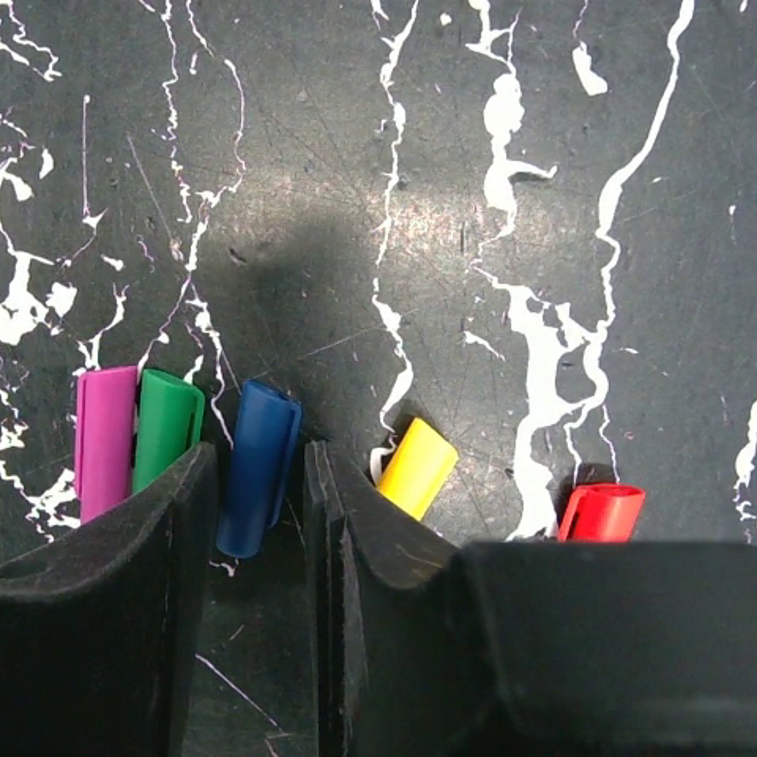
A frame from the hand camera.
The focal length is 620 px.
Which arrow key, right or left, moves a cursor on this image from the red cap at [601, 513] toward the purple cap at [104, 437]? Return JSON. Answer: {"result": "left"}
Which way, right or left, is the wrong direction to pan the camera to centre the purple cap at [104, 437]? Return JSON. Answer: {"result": "right"}
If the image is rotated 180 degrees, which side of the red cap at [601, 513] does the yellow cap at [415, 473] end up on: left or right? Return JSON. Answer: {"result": "right"}
